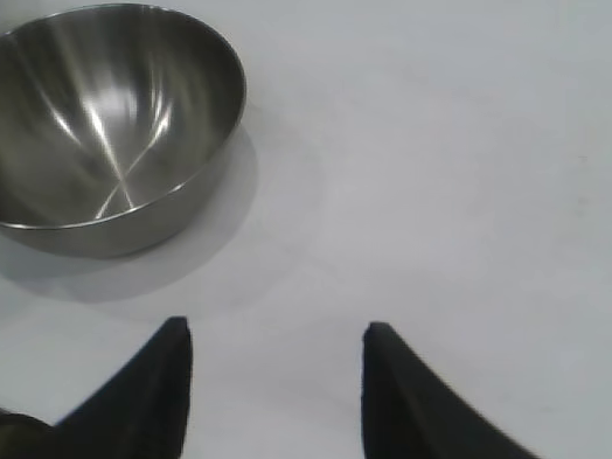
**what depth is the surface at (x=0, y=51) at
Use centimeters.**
37.2cm

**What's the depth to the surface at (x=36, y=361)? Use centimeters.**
32.9cm

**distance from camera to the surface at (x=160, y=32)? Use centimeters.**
39.7cm

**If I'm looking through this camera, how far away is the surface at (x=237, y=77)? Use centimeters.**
36.2cm

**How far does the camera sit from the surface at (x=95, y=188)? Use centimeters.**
39.5cm

